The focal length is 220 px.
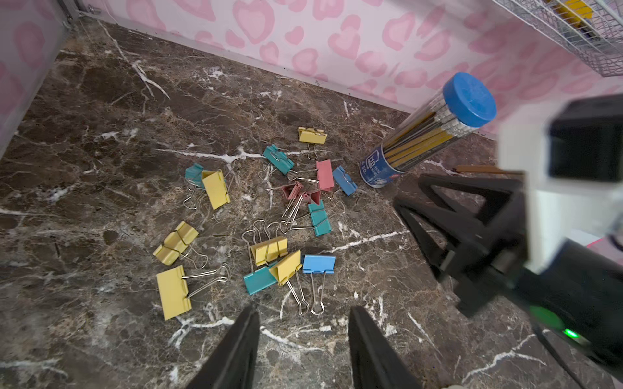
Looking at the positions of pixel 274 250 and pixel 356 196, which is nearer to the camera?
pixel 274 250

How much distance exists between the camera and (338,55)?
1.489 ft

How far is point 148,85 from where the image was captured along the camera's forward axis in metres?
0.349

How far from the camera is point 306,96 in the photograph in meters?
0.448

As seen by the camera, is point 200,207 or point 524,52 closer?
point 200,207

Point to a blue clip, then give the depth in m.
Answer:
(318, 264), 0.331 m

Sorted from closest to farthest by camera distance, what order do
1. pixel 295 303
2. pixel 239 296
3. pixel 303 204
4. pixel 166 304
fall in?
pixel 166 304, pixel 239 296, pixel 295 303, pixel 303 204

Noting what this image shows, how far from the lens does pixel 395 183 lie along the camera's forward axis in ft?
1.481

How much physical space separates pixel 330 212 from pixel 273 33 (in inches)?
13.20

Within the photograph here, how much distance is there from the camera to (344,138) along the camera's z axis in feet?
1.462

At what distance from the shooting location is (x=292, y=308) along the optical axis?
0.312 meters

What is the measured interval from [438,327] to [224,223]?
397 millimetres

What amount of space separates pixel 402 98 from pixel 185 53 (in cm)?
49.0

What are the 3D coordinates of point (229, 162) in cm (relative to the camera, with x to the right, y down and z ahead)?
(-12.1, -4.7, 35.1)

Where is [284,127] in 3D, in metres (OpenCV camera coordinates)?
(-0.037, -0.116, 0.407)

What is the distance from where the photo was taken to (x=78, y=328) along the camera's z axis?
236 mm

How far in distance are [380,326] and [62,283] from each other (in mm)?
417

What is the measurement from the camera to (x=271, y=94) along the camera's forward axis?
42.2 centimetres
